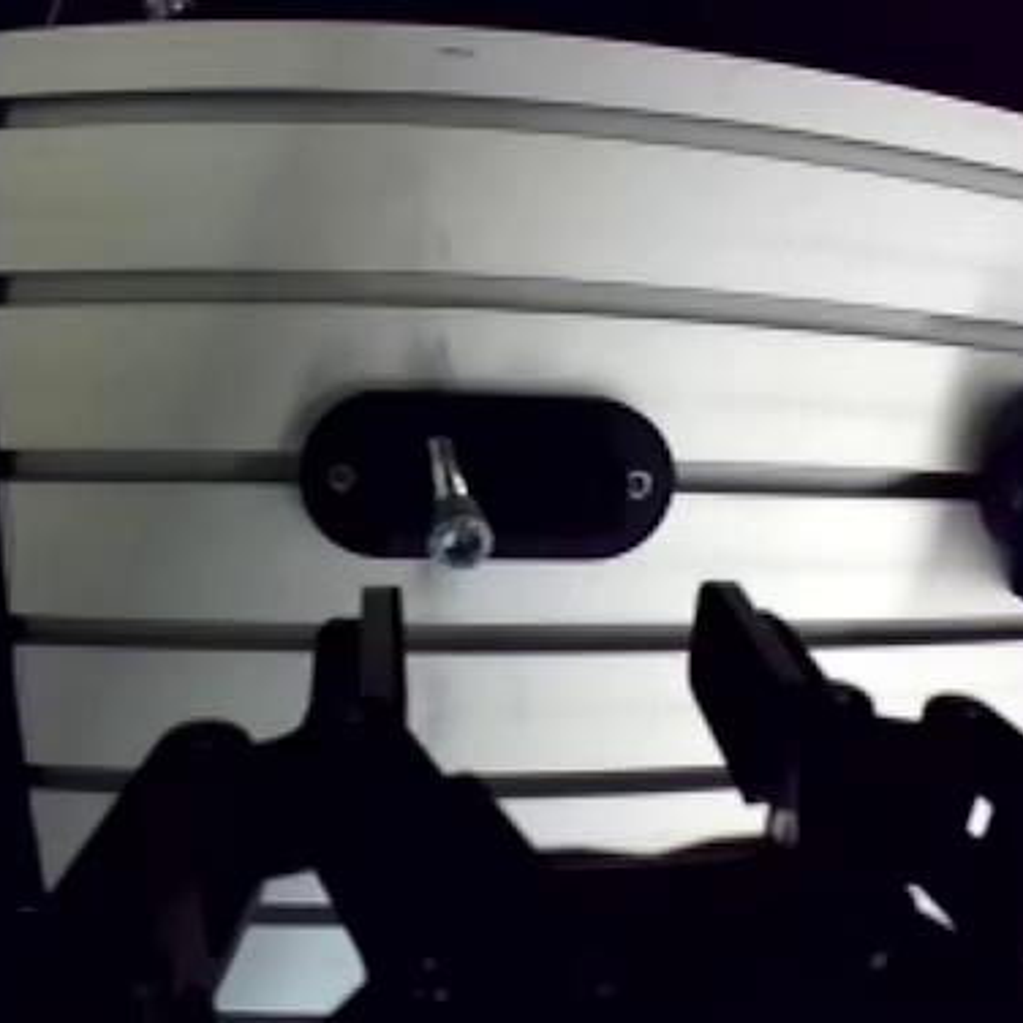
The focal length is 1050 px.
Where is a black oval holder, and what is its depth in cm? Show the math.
Position in the image: (564, 455)
Endpoints: (300, 476), (673, 476)
Size in pixels = 673 − 300 = 373 px
True size ≈ 10.4 cm
Distance = focal length × true size / size in pixels = 1050 × 10.4 / 373 = 29.3 cm
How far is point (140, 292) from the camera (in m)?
0.282
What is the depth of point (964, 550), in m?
0.307
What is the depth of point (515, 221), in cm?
27.5
